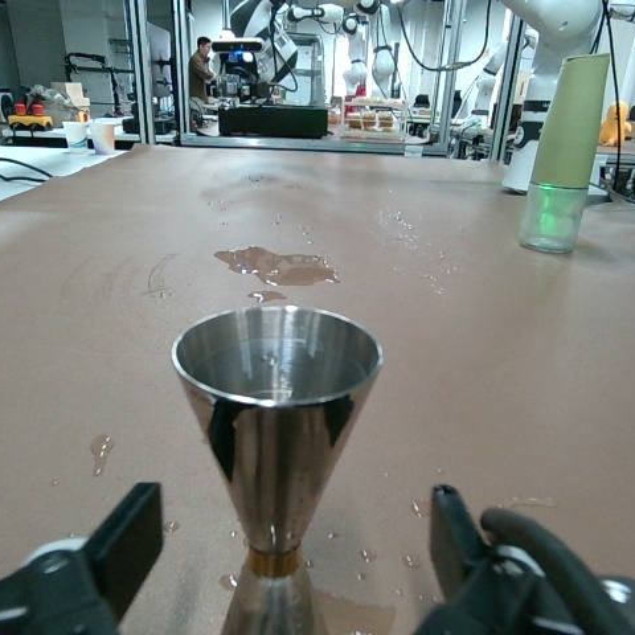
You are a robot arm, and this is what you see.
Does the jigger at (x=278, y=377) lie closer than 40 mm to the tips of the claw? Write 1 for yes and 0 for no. 0
